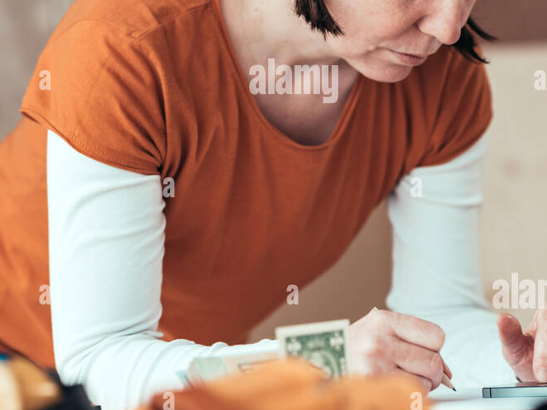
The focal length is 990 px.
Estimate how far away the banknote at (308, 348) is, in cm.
85.5
